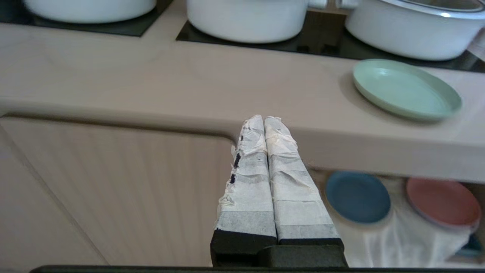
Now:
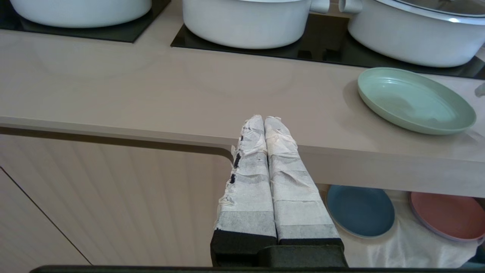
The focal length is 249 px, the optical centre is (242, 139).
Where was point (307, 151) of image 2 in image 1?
[304, 133]
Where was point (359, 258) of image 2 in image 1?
[356, 245]
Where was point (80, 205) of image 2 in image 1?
[91, 190]
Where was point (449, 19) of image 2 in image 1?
[441, 13]
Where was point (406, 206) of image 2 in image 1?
[401, 194]
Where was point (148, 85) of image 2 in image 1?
[155, 75]
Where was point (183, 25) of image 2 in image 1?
[187, 21]
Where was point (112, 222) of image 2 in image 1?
[120, 208]
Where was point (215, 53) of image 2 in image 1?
[218, 46]
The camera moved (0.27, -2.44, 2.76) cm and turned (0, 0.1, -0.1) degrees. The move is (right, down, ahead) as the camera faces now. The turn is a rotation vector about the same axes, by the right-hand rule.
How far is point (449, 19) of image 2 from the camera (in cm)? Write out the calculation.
In image 1: (441, 13)
Lens distortion: small
Without the rotation = (441, 13) rotated by (0, -0.1, 0.1) degrees = (441, 14)
Shift in x = 441 − 449 = -8 px, too small to triangulate
Estimated depth ≈ 49.4 cm
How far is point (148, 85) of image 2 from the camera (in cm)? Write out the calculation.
In image 1: (155, 75)
Lens distortion: small
Without the rotation = (155, 75) rotated by (0, -0.1, 0.1) degrees = (155, 75)
Shift in y = 75 − 85 = -10 px
Pixels from centre = 75 − 139 = -64 px
Depth = (focal length × move down − pixels from centre × move ahead) ÷ shift = (249 × (-2.44) − (-64) × 2.76) ÷ (-10) = (-607.56 − (-176.64)) ÷ (-10) = -430.92 ÷ (-10) = 43.1 cm
